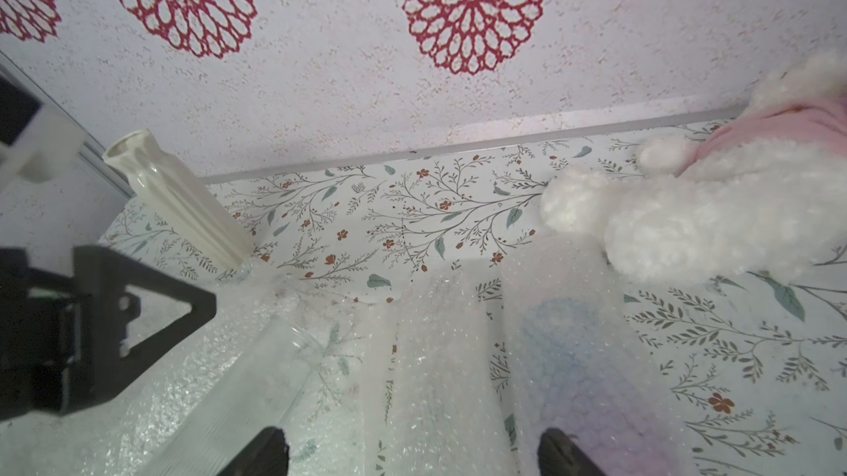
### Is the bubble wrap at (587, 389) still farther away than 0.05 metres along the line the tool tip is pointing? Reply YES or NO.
YES.

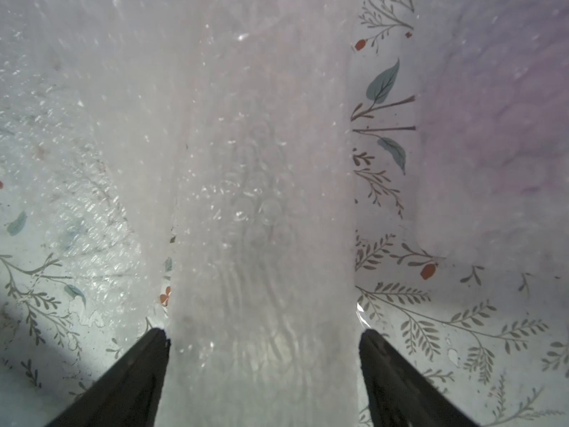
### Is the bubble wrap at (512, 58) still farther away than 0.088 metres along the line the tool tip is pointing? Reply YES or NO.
YES.

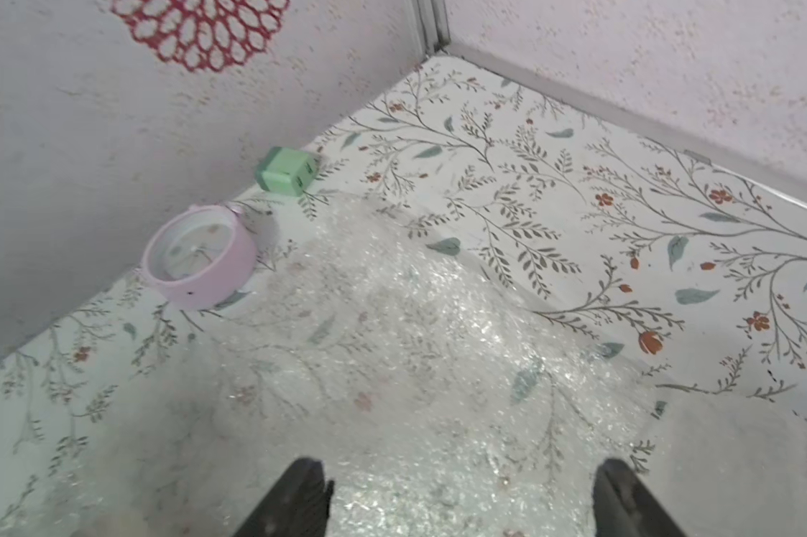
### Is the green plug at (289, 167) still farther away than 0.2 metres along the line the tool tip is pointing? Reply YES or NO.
YES.

